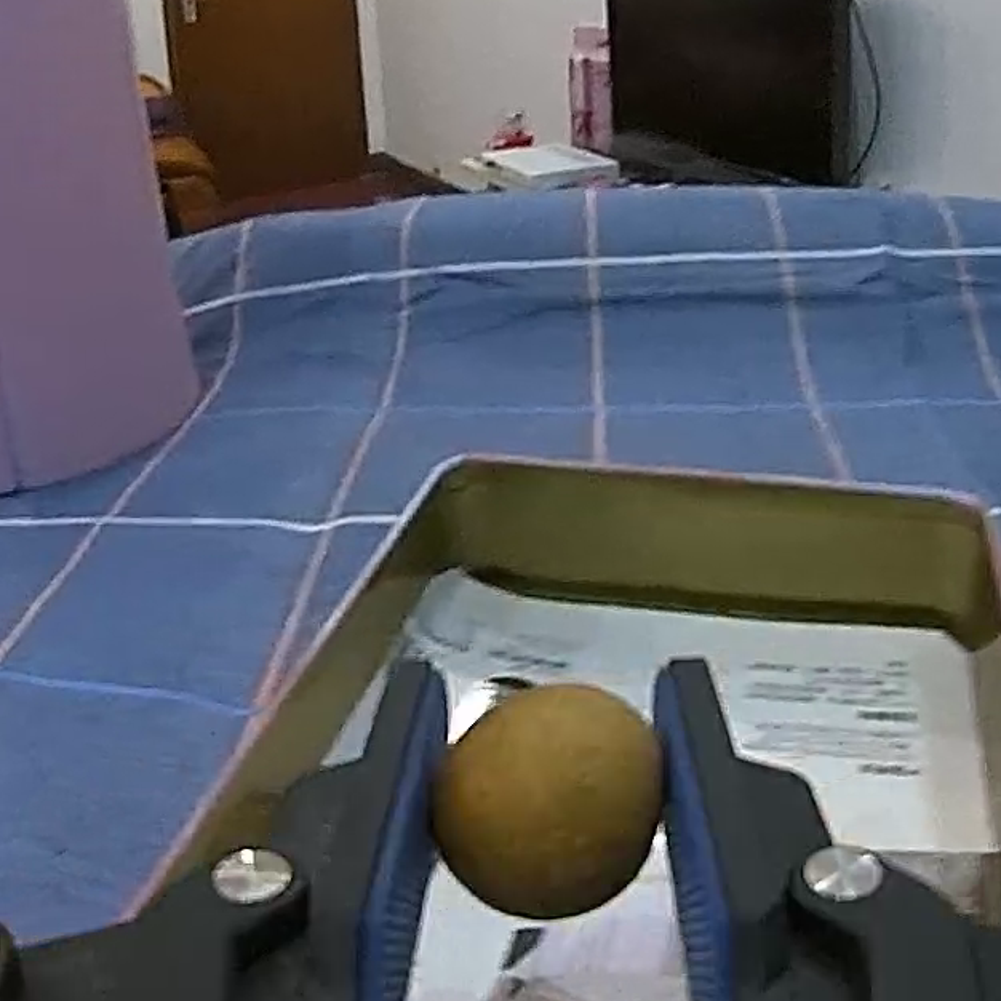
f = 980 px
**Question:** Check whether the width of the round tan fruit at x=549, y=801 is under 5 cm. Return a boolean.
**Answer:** true

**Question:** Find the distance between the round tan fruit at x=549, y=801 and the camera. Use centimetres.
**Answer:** The round tan fruit at x=549, y=801 sits about 9.4 cm away.

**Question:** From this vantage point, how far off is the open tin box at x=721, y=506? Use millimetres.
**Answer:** Roughly 257 mm.

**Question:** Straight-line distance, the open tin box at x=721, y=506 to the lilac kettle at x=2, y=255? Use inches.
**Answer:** Just about 10.9 in.

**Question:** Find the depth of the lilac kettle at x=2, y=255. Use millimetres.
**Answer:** I'd say 325 mm.

